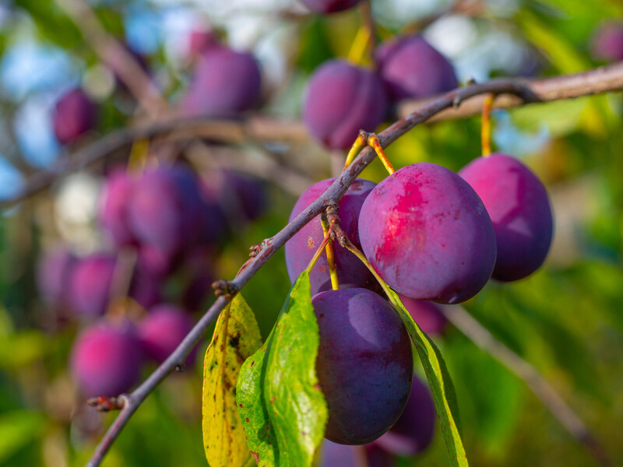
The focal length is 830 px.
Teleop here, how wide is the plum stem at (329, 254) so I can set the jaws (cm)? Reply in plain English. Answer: The span of the plum stem at (329, 254) from edge to edge is 0.2 centimeters.
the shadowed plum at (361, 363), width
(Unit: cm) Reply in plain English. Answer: The real width of the shadowed plum at (361, 363) is roughly 2.6 centimeters.
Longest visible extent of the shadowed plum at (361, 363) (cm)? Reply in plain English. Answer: Along its longest axis, the shadowed plum at (361, 363) measures 4.2 centimeters.
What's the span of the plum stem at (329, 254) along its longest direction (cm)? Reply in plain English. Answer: Based on the photo, the length of the plum stem at (329, 254) is estimated at 2.3 centimeters.
